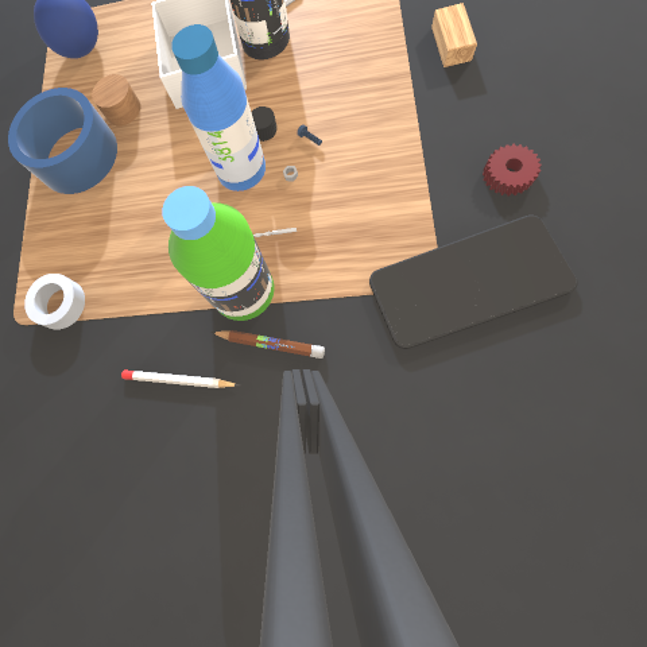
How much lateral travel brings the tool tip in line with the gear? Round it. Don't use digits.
Right twenty centimetres.
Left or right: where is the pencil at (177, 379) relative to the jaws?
Left.
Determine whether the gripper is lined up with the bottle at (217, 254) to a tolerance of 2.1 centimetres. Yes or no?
No.
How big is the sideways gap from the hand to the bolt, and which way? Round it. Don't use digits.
Right three centimetres.
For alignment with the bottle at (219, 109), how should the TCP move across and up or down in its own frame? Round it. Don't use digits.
Left five centimetres; up thirteen centimetres.
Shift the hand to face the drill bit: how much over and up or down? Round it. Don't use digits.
Left zero centimetres; up four centimetres.
